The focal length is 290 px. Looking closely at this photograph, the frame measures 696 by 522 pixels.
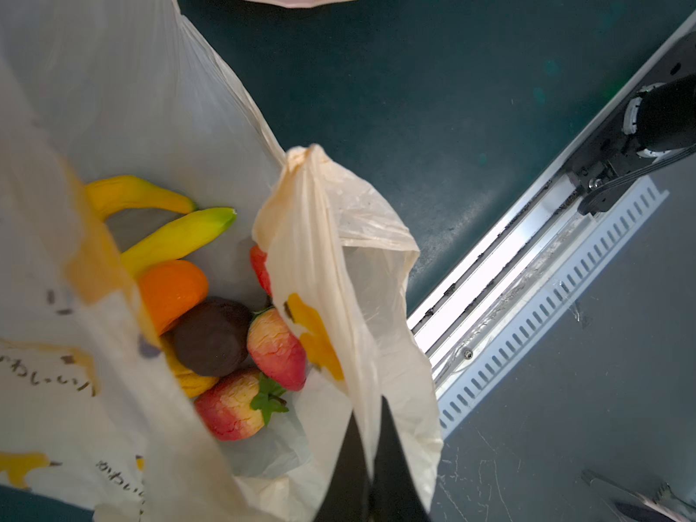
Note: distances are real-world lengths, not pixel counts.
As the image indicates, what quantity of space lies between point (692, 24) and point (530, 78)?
0.644 ft

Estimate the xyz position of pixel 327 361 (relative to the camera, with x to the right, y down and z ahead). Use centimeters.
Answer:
(-0.6, 3.1, 9.8)

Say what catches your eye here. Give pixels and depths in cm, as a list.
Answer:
- yellow banana (176,235): 24.4 cm
- metal rail (520,271): 30.4 cm

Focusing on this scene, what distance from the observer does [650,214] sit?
0.306 metres

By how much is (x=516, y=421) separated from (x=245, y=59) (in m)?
0.446

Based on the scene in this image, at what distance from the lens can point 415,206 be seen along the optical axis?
285mm

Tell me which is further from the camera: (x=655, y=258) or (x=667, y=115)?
(x=655, y=258)

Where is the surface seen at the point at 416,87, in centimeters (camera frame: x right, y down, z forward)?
(6.5, -15.4, 26.9)

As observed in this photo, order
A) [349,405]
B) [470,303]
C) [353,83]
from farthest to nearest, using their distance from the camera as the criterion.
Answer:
1. [470,303]
2. [353,83]
3. [349,405]

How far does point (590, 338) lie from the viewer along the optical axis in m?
0.321

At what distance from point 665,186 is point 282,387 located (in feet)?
1.497

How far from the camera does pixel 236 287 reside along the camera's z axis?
0.922 ft

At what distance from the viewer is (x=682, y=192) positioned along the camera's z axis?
30.5 centimetres

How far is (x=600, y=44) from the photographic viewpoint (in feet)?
0.906

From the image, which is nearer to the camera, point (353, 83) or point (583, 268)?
point (353, 83)

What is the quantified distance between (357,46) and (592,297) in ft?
1.162

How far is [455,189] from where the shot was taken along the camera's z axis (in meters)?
0.286

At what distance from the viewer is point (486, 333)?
31.0 centimetres
